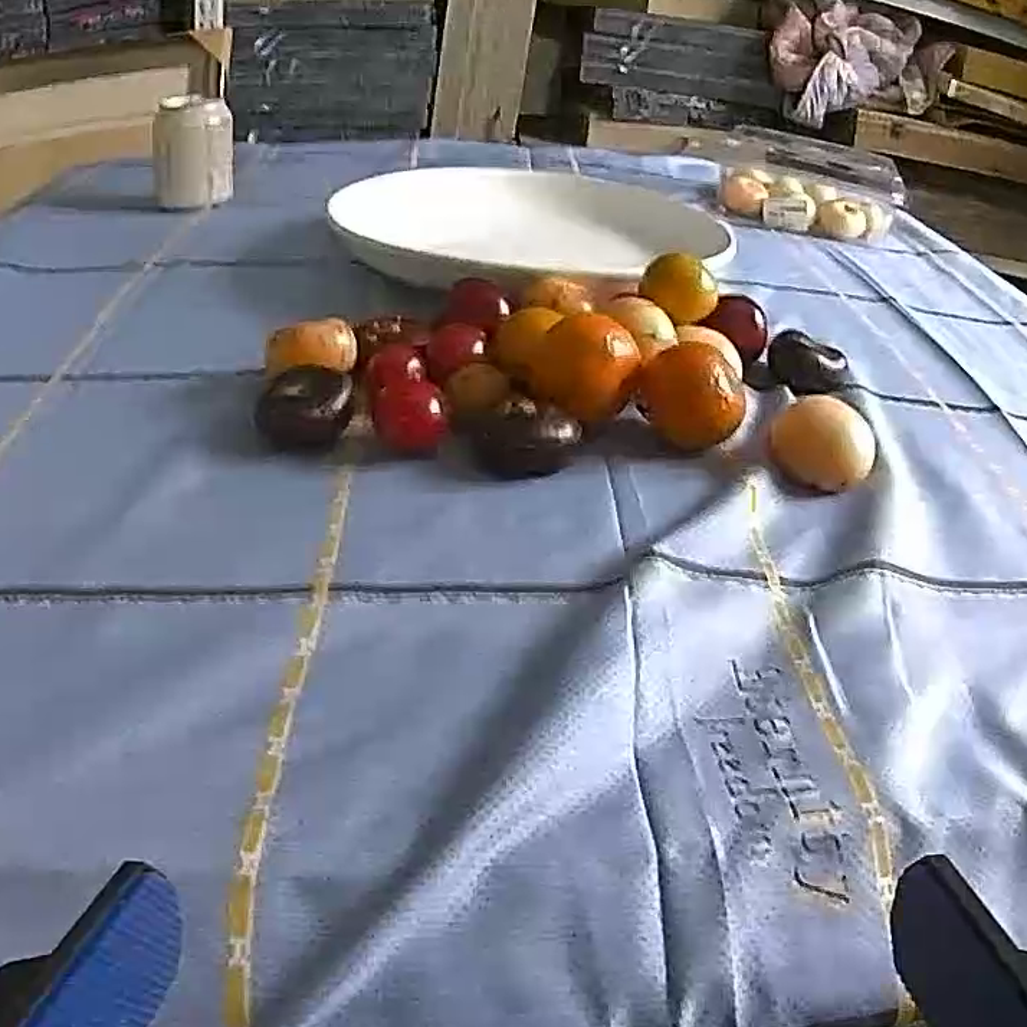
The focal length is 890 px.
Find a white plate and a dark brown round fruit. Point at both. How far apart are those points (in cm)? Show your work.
White plate: pixel (419, 225), depth ≈ 55.8 cm
Dark brown round fruit: pixel (522, 439), depth ≈ 32.5 cm
Gap in the image plane ≈ 21.5 cm
Depth gap = 55.8 − 32.5 = 23.3 cm
Total distance = √(gap in the image plane² + depth gap²) = √(21.5² + 23.3²) = 31.7 cm
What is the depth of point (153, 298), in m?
0.455
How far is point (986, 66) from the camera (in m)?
1.299
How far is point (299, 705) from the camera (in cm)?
23.0
